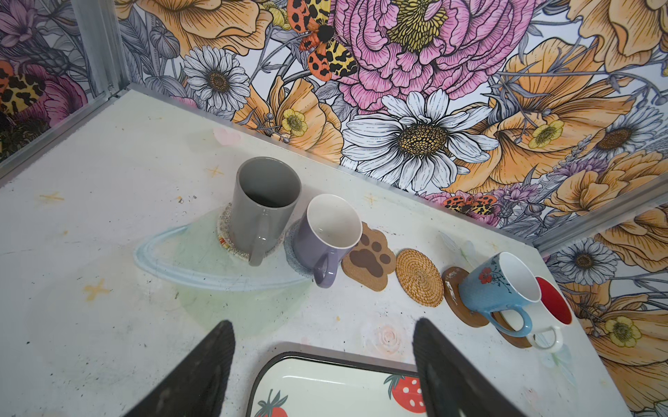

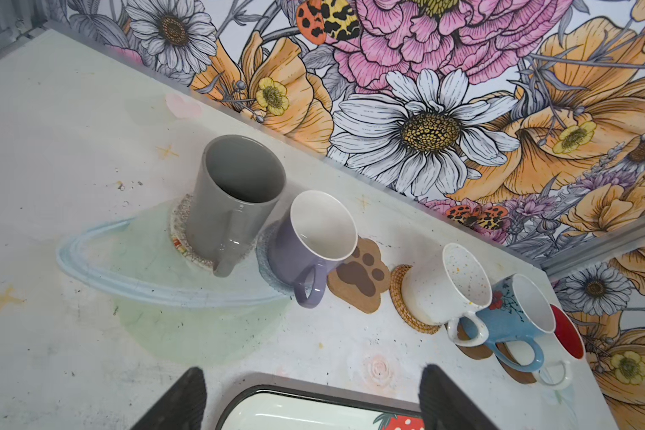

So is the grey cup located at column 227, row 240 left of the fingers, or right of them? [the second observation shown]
left
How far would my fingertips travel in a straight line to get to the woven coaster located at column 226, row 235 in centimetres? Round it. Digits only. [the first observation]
29
